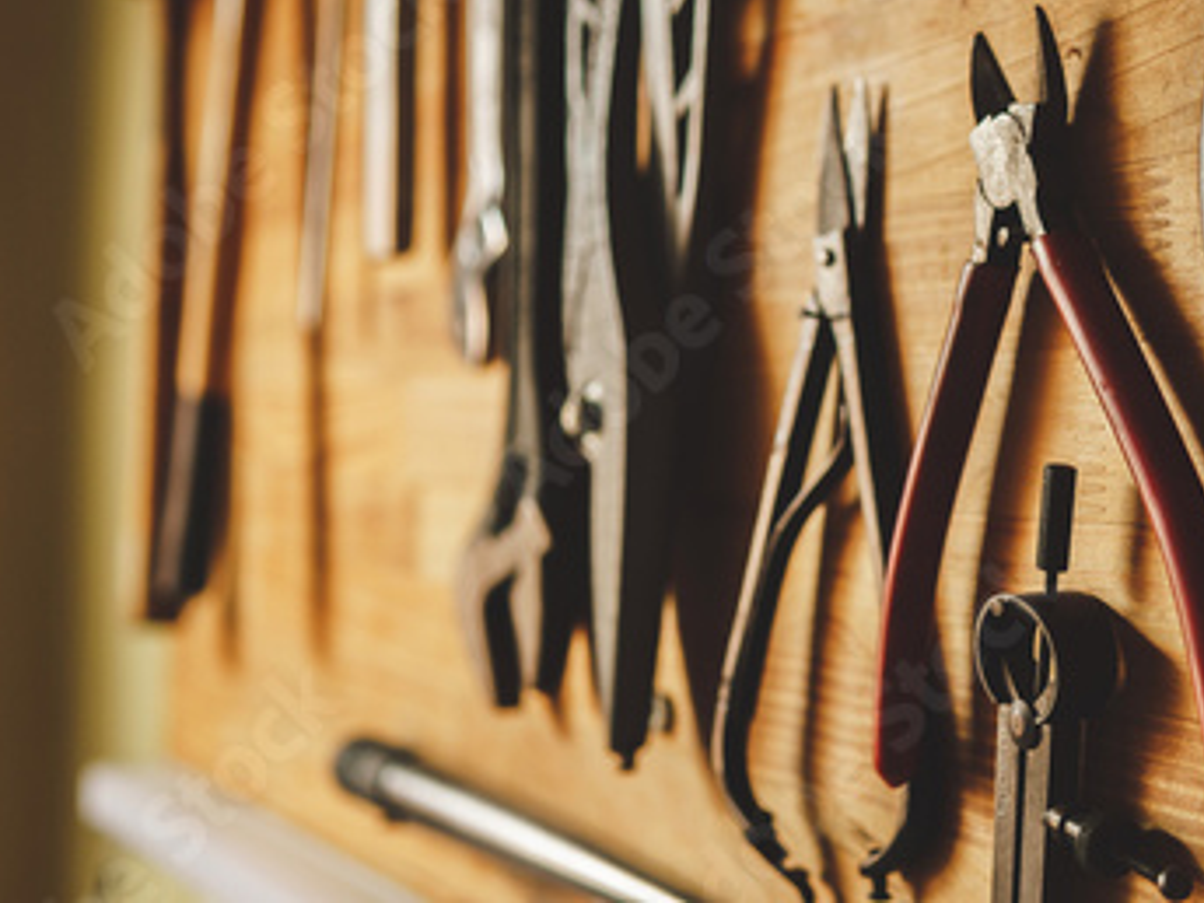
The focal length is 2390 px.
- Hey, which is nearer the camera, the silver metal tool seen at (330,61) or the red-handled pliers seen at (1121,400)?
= red-handled pliers
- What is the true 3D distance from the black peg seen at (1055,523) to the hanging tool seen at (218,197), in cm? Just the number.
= 48.0
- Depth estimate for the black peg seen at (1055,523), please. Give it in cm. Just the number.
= 47.2
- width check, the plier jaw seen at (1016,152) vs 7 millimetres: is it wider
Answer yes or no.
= Yes.
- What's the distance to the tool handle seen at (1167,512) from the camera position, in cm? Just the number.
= 44.3
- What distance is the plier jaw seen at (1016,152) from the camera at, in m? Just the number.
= 0.482
